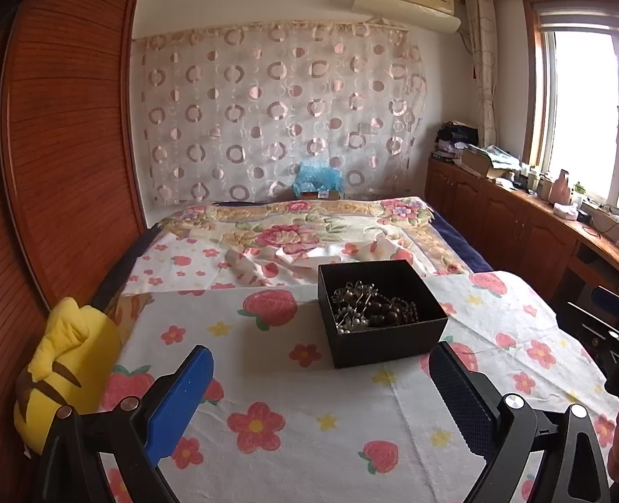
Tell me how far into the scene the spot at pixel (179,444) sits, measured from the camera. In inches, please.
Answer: 7.1 inches.
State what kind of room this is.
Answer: It looks like a bedroom, with a bed covered in floral bedding.
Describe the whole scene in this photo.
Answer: Two robot grippers reach in from the bottom of the view over a white cloth printed with strawberries and flowers, where an open black box holds a pile of shiny metallic items. Behind it are a bed with floral bedding and a curtain with a circle pattern, with a yellow plush item on the left. A cluttered wooden cabinet runs beneath a bright window on the right.
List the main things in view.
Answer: Black box of metallic items, printed cloth, bed, yellow plush, patterned curtain, blue plastic bag, wooden cabinets, window, air conditioner, robot grippers
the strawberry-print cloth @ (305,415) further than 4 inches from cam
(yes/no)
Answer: Yes.
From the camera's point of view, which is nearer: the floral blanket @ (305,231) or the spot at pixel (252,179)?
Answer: The floral blanket @ (305,231).
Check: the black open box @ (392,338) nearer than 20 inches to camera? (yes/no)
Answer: Yes.
